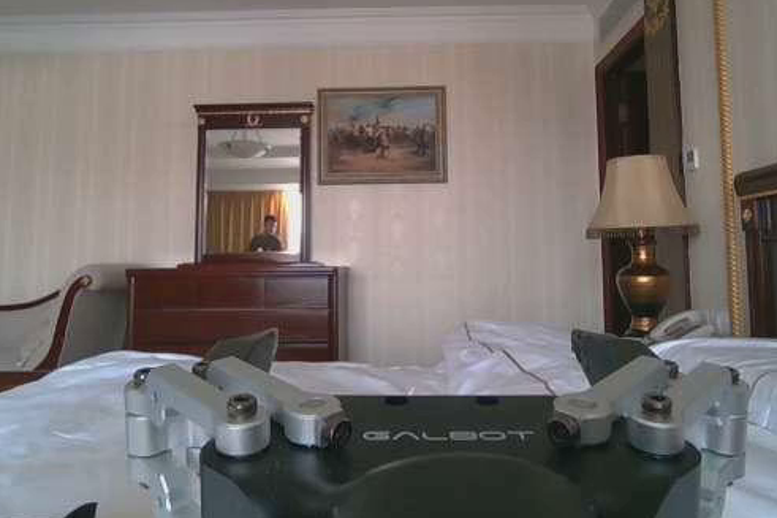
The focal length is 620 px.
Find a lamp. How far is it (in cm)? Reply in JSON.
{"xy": [641, 201], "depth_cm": 230.1}
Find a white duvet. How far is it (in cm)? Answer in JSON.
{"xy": [32, 452], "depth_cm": 93.1}
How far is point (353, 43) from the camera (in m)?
3.76
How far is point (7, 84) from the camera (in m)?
3.80
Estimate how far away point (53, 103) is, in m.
3.78
